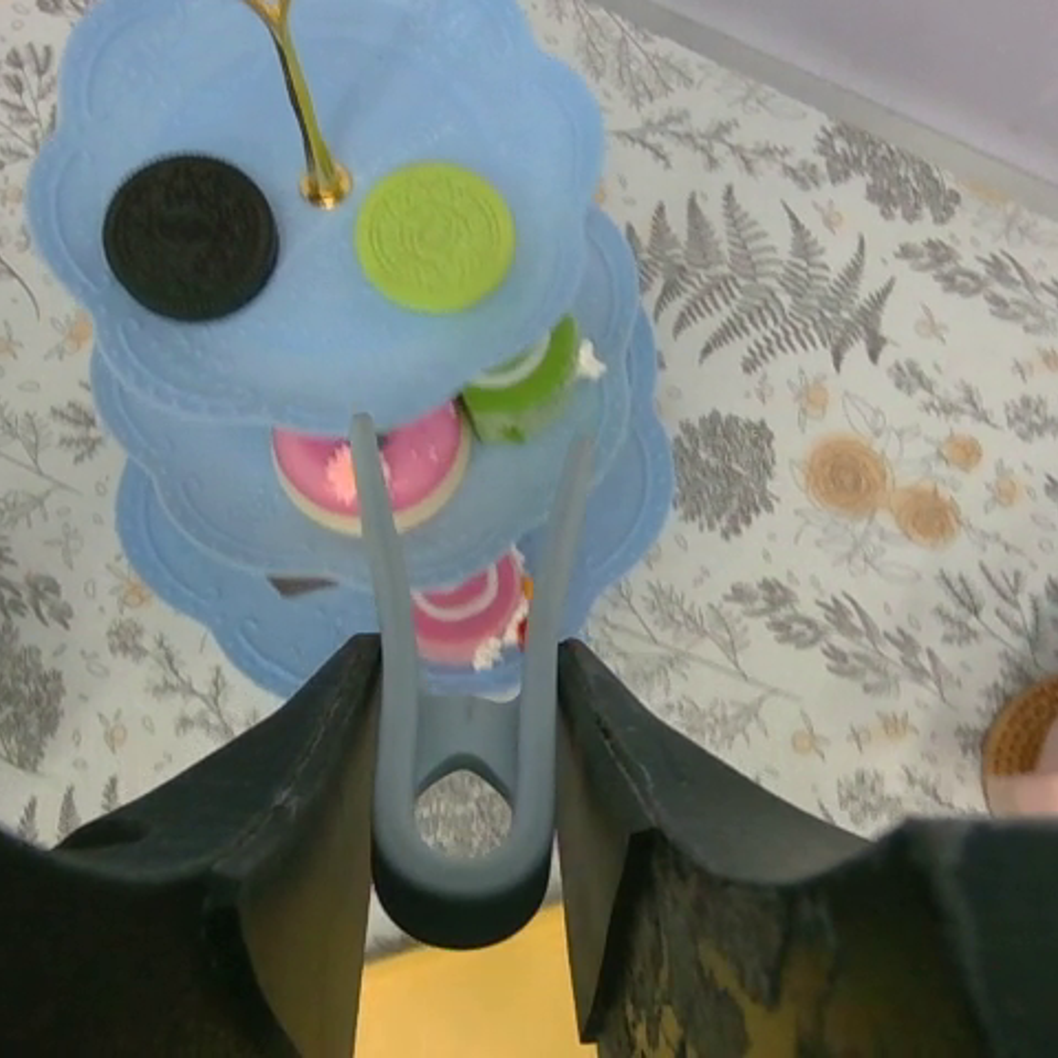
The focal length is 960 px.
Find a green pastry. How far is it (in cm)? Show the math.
Pixel: (519, 397)
Endpoints: (474, 427), (578, 356)
Size in pixels = √((578 - 474)² + (427 - 356)²) = 126 px
True size ≈ 4.2 cm
Depth = focal length · true size / size in pixels = 960 · 4.2 / 126 = 32.0 cm
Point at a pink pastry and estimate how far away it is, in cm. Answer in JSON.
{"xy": [419, 501], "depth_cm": 32.4}
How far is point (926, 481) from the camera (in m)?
0.45
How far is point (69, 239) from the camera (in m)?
0.26
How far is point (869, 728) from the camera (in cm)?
42.4
